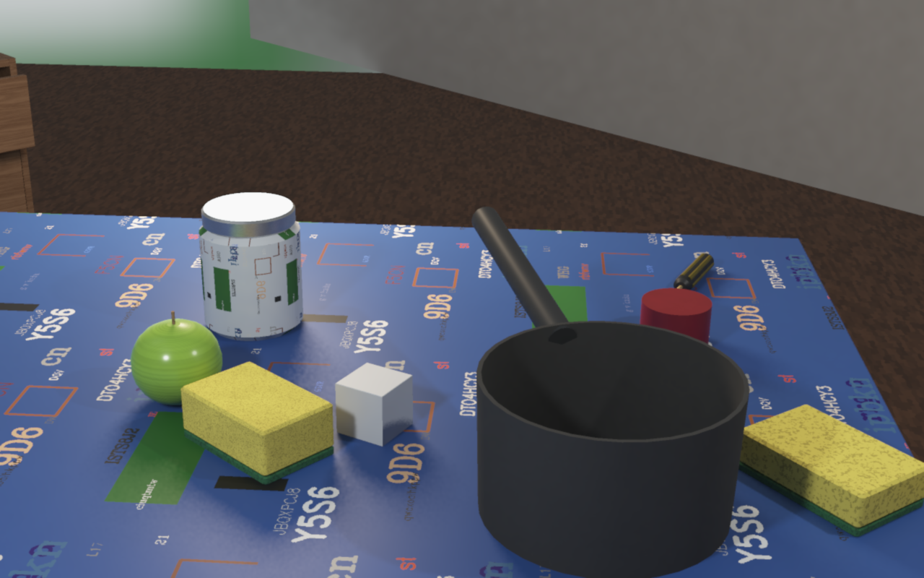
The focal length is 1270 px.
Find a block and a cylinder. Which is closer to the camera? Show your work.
Block: at (374, 404), depth ≈ 89.2 cm
Cylinder: at (678, 311), depth ≈ 103.6 cm
Comparison: 89.2 < 103.6
Answer: block
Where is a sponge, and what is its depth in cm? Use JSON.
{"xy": [832, 469], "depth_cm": 82.0}
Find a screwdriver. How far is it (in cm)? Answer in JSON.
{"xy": [694, 272], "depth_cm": 117.8}
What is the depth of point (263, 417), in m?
0.855
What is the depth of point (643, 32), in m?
4.340
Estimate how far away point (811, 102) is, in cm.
393.5
